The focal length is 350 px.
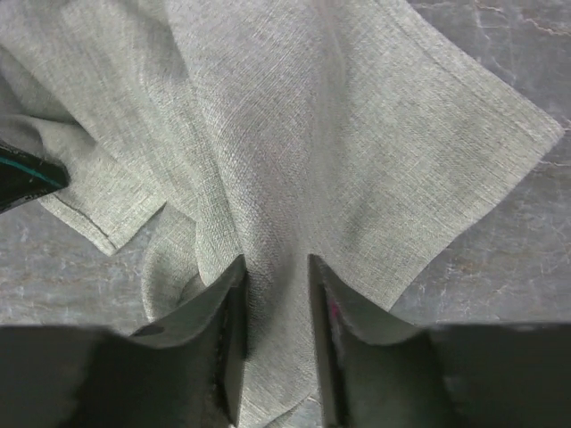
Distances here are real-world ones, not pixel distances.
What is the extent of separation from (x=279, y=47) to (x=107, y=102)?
0.106m

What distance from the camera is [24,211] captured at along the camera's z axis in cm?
22.8

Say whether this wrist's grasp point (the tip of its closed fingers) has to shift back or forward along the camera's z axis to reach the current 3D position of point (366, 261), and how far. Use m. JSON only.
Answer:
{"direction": "forward", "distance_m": 0.047}

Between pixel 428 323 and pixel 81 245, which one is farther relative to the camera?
pixel 81 245

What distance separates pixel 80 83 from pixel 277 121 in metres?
0.128

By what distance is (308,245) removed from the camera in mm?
163

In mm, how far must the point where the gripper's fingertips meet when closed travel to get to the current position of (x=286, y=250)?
12

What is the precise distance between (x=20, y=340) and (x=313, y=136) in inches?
5.30

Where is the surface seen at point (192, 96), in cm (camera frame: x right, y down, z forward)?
(-4.4, -5.7, 16.6)

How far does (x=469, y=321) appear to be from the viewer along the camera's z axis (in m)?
0.201

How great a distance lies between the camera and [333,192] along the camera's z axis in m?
0.183

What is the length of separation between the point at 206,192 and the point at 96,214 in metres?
0.092

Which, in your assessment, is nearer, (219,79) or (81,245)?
(219,79)

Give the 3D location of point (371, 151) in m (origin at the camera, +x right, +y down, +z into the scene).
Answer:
(0.048, -0.035, 0.189)

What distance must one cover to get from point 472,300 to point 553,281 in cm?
4.4

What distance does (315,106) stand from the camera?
153 mm

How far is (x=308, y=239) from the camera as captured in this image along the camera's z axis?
162 mm

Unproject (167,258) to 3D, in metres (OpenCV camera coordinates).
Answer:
(-0.068, 0.025, 0.202)

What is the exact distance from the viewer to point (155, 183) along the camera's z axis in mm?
195

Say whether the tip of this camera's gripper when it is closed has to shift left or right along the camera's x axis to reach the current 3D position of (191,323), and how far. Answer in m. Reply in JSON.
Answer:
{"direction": "left", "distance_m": 0.019}

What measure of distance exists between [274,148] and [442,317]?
0.145 meters

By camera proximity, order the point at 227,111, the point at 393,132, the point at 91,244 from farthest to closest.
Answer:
the point at 91,244 → the point at 393,132 → the point at 227,111

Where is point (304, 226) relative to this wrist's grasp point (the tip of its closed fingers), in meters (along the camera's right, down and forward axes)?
(0.011, -0.016, 0.007)

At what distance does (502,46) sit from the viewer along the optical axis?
18.3cm

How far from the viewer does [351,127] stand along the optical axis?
18.7cm

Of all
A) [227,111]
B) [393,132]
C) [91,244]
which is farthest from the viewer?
[91,244]

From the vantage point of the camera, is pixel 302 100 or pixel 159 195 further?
pixel 159 195
